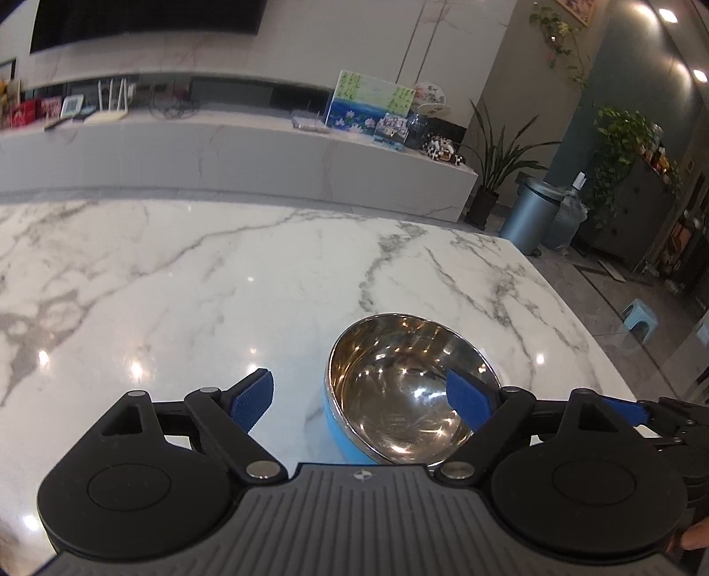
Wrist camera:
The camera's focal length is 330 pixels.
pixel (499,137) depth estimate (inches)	63
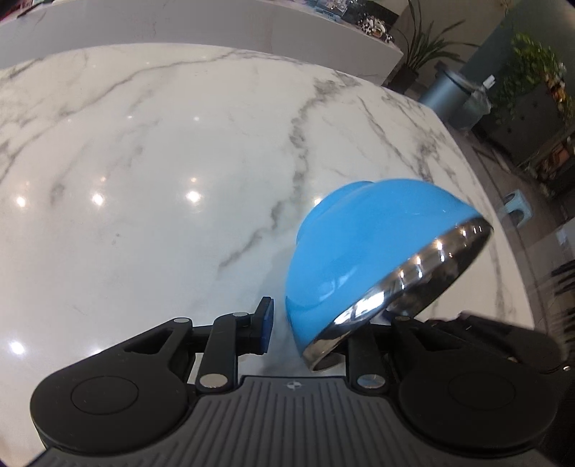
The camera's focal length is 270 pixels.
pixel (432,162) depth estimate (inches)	15
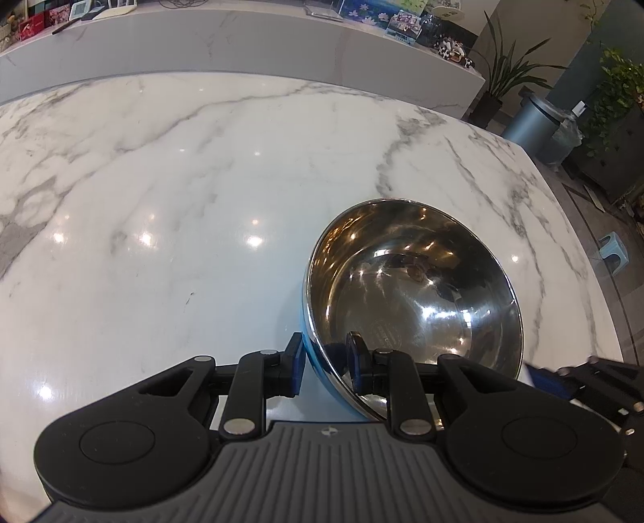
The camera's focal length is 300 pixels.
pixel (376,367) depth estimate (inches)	4
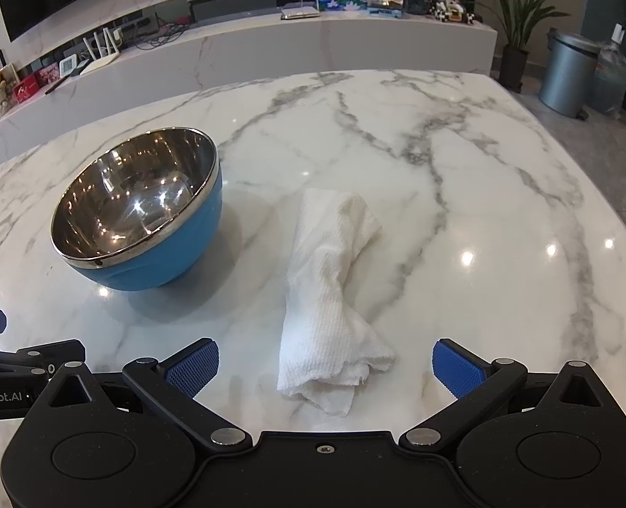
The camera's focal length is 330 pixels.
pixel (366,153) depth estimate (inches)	12
